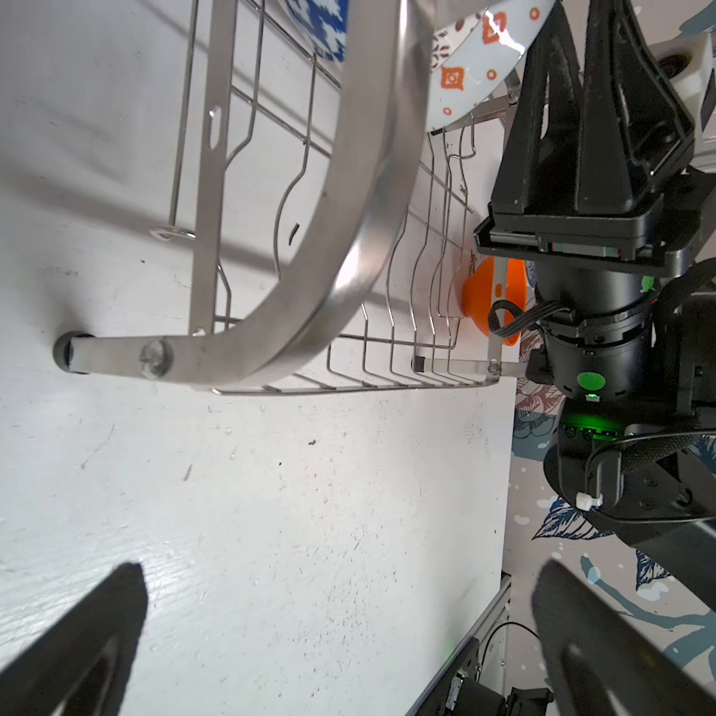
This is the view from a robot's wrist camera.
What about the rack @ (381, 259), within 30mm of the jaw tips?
no

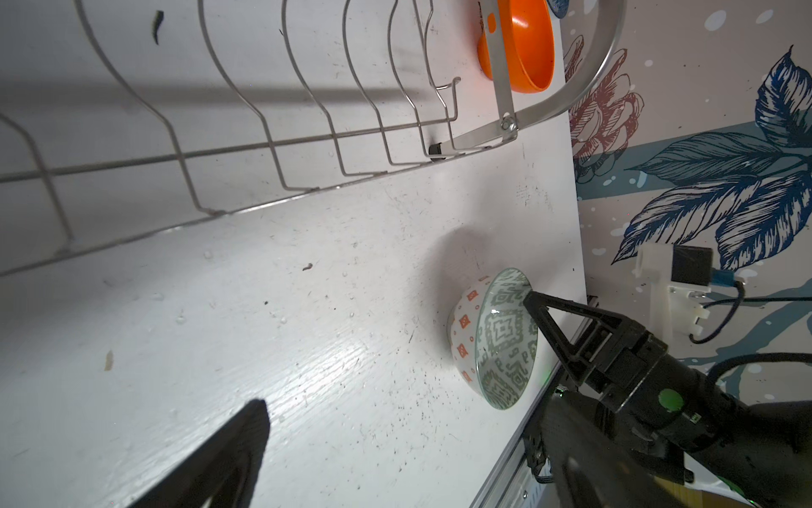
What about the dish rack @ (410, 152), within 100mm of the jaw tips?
no

